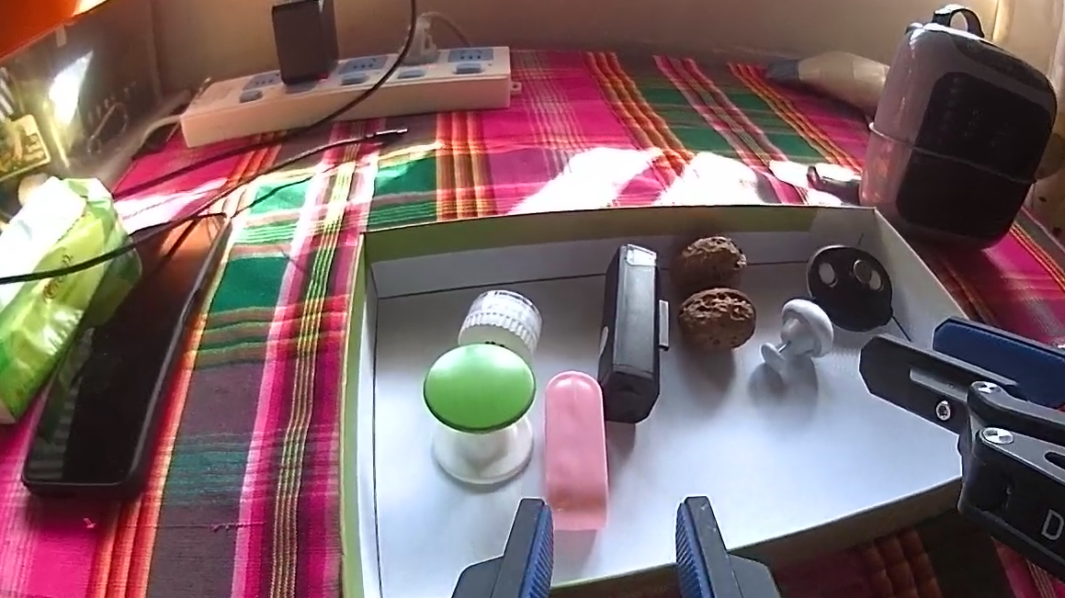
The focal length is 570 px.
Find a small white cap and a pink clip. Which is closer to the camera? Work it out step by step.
Small white cap: at (501, 323), depth ≈ 18.5 cm
Pink clip: at (577, 450), depth ≈ 16.1 cm
Comparison: 16.1 < 18.5
Closer to the camera: pink clip
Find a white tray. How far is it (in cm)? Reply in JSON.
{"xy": [798, 482], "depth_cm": 19.0}
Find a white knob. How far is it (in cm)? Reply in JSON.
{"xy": [798, 331], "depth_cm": 21.6}
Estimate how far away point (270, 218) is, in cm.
25.8
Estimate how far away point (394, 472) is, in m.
0.172
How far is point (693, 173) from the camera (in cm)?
32.1
